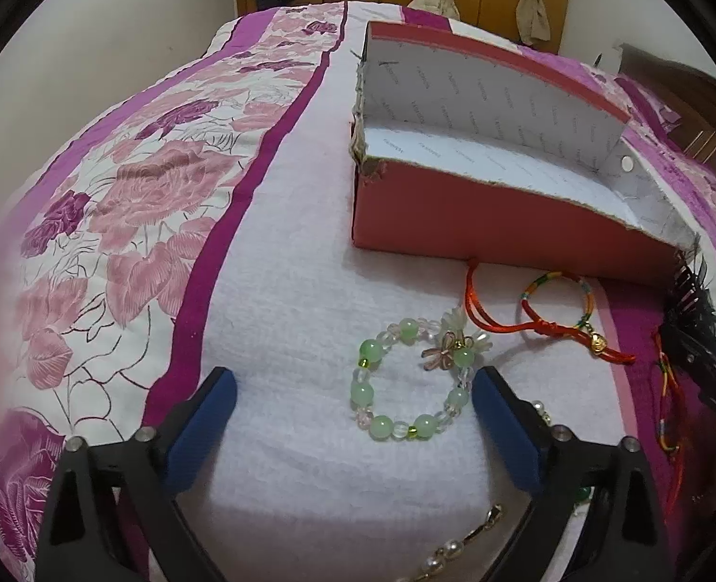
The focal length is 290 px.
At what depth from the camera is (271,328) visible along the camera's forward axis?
10.7 cm

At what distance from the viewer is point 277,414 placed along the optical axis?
8.9cm

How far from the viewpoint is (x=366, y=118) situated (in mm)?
220

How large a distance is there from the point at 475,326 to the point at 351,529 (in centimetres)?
8.9

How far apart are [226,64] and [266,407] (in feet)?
2.03

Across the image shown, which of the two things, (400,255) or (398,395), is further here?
(400,255)

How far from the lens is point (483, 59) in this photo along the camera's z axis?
0.16m

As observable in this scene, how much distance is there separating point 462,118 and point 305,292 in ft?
0.70

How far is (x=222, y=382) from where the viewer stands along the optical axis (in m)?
0.09

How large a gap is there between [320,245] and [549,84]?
0.810 ft

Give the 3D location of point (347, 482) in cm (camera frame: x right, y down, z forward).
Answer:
(-0.3, 6.0, 7.8)

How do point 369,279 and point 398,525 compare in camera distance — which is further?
point 369,279

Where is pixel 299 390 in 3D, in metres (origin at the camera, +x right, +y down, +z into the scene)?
(-0.020, 0.034, 0.095)

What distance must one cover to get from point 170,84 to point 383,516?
0.66 meters

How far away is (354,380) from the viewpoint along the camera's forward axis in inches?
3.87

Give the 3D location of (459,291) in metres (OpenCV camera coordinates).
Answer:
(0.044, 0.000, 0.121)

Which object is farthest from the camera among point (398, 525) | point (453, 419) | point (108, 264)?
point (108, 264)

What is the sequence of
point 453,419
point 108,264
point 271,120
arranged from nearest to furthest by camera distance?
1. point 453,419
2. point 108,264
3. point 271,120

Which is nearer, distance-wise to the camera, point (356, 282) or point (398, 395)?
point (398, 395)

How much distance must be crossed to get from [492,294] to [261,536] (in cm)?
13.0

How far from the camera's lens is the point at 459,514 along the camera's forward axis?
0.07 meters

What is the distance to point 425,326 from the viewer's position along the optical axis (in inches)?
4.37

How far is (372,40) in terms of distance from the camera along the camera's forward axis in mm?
162
